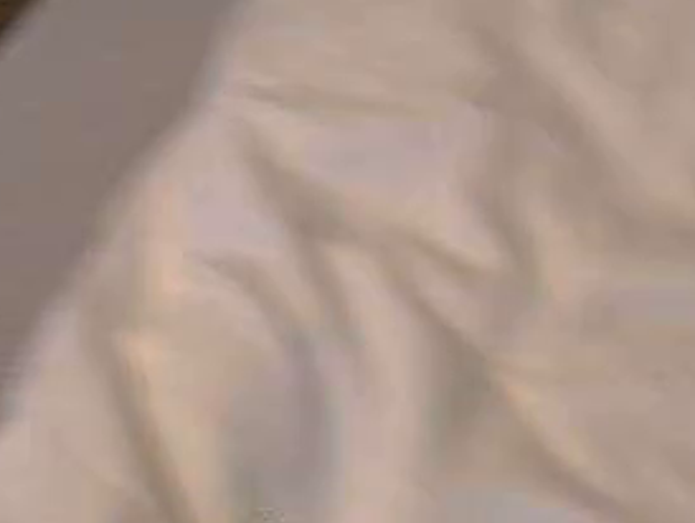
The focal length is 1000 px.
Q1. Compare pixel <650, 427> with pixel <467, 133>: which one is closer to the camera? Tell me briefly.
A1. The closer one is pixel <650, 427>.

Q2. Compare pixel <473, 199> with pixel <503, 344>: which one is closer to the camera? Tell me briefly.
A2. The closer one is pixel <503, 344>.

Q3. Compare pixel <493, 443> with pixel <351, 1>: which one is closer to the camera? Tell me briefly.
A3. The closer one is pixel <493, 443>.

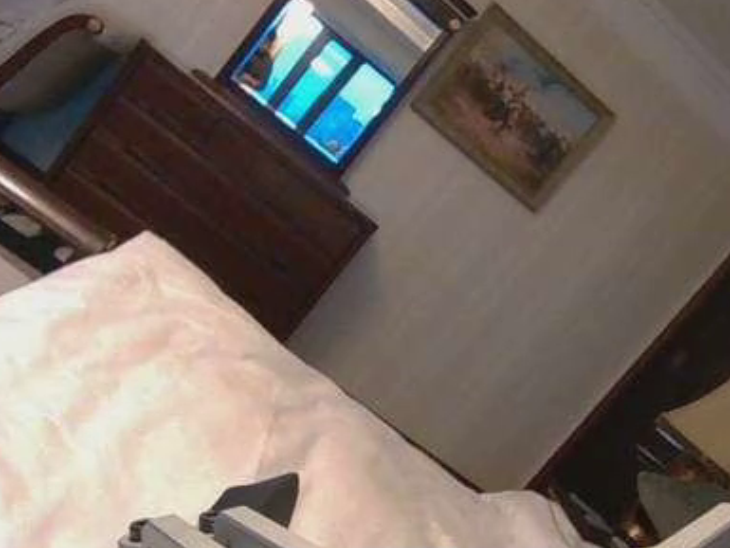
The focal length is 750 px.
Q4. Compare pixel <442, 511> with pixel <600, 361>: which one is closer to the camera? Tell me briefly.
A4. The closer one is pixel <442, 511>.

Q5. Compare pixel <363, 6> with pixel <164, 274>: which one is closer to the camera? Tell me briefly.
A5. The closer one is pixel <164, 274>.

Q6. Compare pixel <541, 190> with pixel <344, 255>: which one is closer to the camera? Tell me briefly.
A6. The closer one is pixel <344, 255>.

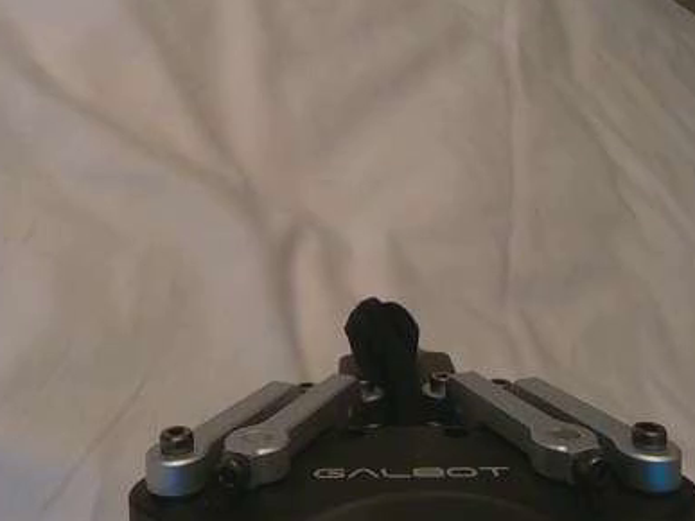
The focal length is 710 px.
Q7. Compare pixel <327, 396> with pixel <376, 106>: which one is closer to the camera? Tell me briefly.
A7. The closer one is pixel <327, 396>.

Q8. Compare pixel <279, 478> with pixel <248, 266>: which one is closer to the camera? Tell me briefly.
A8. The closer one is pixel <279, 478>.

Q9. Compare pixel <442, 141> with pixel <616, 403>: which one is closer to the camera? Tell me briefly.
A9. The closer one is pixel <616, 403>.

